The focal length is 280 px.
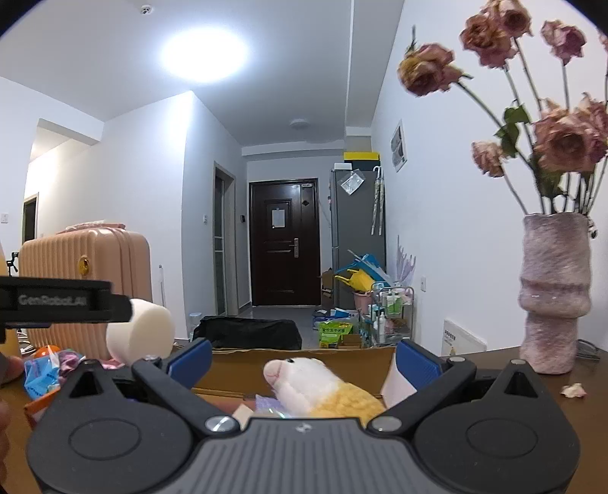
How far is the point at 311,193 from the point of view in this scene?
186.75 inches

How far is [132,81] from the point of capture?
85.25 inches

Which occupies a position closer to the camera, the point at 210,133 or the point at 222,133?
the point at 210,133

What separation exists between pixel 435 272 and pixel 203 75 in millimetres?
2759

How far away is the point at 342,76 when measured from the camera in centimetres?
259.3

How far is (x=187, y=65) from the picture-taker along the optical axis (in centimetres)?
215.3

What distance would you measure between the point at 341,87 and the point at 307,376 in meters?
3.269

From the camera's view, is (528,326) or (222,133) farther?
(222,133)

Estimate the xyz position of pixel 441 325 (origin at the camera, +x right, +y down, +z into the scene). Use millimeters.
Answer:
(723, 400, 1326)

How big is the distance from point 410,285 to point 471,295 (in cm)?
92.4

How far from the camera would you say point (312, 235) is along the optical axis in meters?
4.739

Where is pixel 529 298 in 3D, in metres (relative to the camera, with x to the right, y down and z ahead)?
(0.340, 0.069, 0.323)

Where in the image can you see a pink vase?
[554, 293]

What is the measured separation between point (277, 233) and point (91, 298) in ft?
15.445

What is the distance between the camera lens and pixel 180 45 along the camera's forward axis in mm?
1836

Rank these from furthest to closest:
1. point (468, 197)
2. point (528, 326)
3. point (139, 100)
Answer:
point (139, 100), point (468, 197), point (528, 326)

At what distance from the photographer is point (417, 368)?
0.104m

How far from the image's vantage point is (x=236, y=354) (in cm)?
32.3
